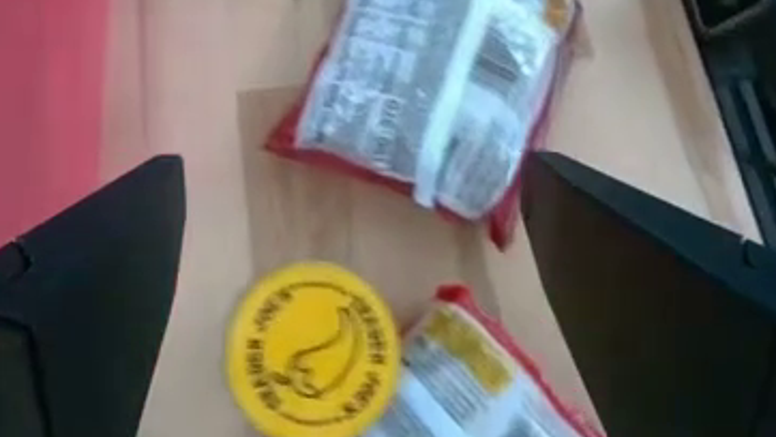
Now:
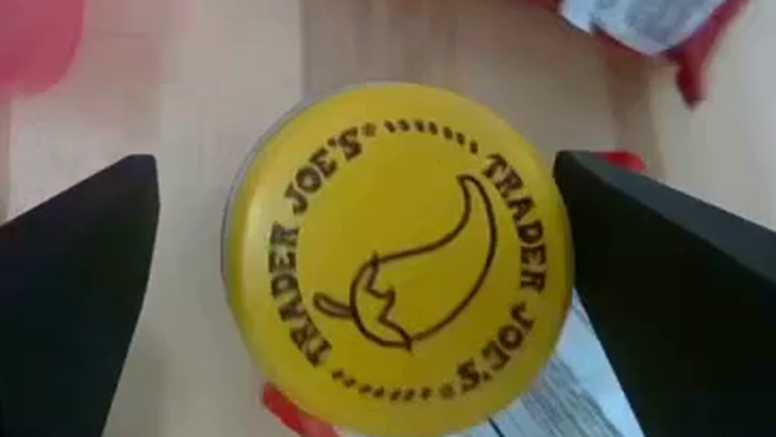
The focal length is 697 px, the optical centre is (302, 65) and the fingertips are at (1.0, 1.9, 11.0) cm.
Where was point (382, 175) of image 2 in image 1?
[301, 309]
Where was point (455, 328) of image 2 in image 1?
[341, 386]
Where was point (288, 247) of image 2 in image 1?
[256, 349]
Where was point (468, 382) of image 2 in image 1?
[347, 414]
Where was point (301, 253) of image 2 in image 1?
[263, 352]
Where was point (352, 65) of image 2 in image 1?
[283, 236]
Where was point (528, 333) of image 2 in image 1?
[377, 386]
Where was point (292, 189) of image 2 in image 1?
[256, 319]
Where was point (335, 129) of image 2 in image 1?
[278, 287]
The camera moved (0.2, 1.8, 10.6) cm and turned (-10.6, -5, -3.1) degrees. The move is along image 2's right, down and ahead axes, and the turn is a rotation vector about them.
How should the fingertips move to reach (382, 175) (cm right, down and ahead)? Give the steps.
Match in image 1: (301, 309)
Lens distortion: small, but the point shifts too little to triangulate reliably
Depth ≈ 9.4 cm
Right of the camera = (x - centre x) · depth / focal length = (382 - 302) · 9.4 / 697 = 1.1 cm
Down from the camera = (y - centre y) · depth / focal length = (175 - 65) · 9.4 / 697 = 1.5 cm
From the fingertips = (right, down, depth) - fingertips = (1.1, 1.5, 9.4) - (1.0, 1.9, 11.0) = (0.1, -0.4, -1.6) cm
Is that point where the fingertips would close? yes
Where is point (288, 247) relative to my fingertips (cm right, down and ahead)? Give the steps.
Match in image 1: (256, 349)
Lens distortion: too large to triangulate
Depth ≈ 9.2 cm
Right of the camera = (x - centre x) · depth / focal length = (288 - 302) · 9.2 / 697 = -0.2 cm
Down from the camera = (y - centre y) · depth / focal length = (247 - 65) · 9.2 / 697 = 2.4 cm
From the fingertips = (right, down, depth) - fingertips = (-0.2, 2.4, 9.2) - (1.0, 1.9, 11.0) = (-1.2, 0.5, -1.8) cm
Is that point where the fingertips would close? yes
